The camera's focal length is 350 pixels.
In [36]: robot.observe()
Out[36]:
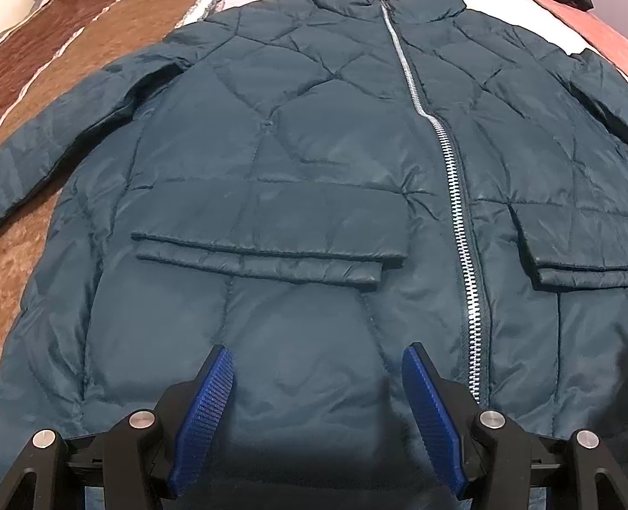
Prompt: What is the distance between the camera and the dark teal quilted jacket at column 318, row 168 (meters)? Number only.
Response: 0.192

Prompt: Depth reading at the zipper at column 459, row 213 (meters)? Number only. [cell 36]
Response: 0.180

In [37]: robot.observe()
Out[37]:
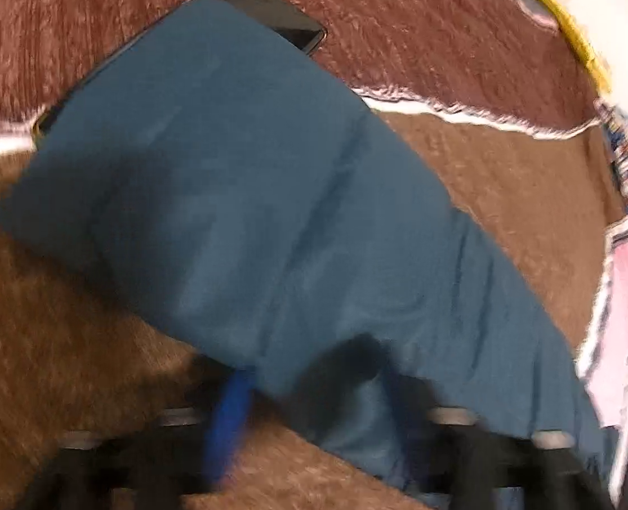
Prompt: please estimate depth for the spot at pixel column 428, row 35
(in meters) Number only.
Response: 0.256

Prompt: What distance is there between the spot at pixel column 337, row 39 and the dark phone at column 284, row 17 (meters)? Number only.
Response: 0.037

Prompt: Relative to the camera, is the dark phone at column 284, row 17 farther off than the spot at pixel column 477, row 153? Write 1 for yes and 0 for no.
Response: 0

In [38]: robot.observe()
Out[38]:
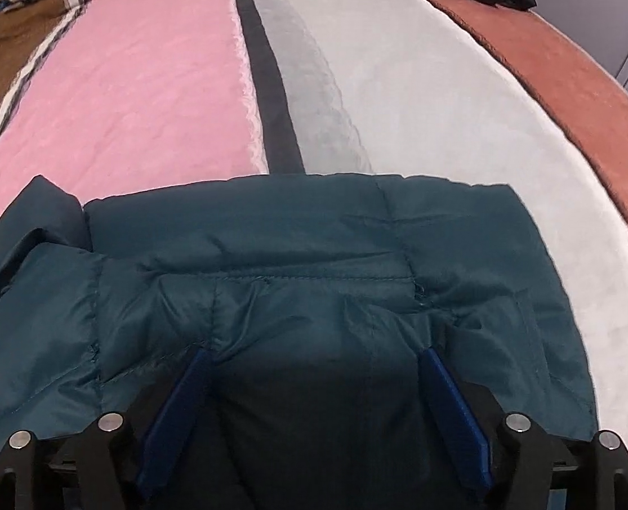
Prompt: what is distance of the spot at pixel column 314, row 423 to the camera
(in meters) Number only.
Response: 0.105

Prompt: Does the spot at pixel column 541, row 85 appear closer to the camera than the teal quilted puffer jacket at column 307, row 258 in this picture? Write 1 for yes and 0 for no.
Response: 0

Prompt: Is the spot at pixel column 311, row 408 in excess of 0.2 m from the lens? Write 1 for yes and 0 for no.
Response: 0

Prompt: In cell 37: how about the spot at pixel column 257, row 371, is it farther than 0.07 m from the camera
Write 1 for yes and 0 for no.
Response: 1

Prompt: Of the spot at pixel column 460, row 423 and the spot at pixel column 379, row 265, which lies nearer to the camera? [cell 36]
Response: spot at pixel column 460, row 423

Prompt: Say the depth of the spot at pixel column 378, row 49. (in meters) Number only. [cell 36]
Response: 0.297

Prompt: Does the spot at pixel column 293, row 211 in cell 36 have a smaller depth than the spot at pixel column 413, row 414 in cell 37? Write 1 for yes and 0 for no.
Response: 0

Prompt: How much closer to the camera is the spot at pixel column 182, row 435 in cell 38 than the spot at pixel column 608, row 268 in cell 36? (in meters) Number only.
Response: 0.077

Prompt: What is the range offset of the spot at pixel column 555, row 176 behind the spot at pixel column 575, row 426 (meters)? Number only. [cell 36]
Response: 0.069

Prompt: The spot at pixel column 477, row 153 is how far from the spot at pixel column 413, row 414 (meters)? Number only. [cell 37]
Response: 0.230

